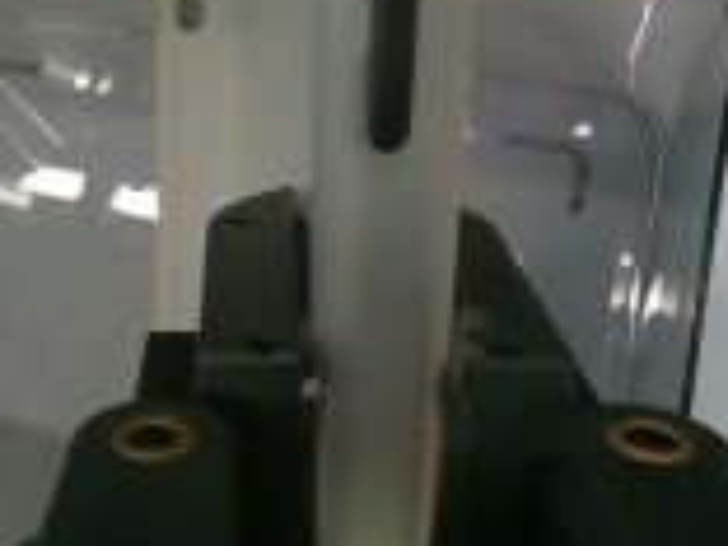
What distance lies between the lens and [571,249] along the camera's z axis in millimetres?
265

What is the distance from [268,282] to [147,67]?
0.226 metres

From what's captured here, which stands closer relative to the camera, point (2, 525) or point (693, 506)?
point (693, 506)

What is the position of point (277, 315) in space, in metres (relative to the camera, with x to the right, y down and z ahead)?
(-0.007, 0.003, 0.084)

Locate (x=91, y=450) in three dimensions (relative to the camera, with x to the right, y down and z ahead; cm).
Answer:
(-1.9, 1.2, 7.0)

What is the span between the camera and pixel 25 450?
266mm

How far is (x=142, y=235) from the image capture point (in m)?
0.282

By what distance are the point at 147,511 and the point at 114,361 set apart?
214 mm

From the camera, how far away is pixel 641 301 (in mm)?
258

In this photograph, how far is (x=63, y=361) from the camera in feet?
0.896

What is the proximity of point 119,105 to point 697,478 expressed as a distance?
0.253 metres

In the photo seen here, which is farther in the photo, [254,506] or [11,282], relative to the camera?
[11,282]

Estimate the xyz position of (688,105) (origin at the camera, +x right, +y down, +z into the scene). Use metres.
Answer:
(0.080, -0.042, 0.264)

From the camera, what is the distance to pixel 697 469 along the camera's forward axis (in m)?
0.072

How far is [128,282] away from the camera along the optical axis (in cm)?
27.8

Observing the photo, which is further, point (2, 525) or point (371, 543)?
point (2, 525)

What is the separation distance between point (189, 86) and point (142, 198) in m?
0.130

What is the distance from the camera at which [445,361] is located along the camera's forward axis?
0.082 meters

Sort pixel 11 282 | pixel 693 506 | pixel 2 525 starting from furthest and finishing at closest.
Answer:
pixel 11 282 > pixel 2 525 > pixel 693 506

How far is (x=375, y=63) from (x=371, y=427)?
29 millimetres

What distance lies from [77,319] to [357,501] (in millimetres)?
209

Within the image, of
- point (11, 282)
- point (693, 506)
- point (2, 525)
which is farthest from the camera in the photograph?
point (11, 282)

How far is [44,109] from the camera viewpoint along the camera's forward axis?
29.9cm
